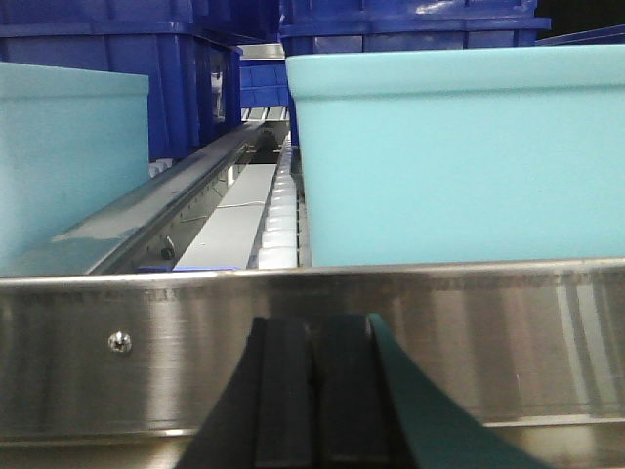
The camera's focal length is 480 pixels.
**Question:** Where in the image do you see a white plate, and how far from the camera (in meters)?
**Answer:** I don't see a white plate.

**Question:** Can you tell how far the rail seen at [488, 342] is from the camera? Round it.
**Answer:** 0.21 m

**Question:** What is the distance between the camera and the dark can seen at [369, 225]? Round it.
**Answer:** I don't see a dark can.

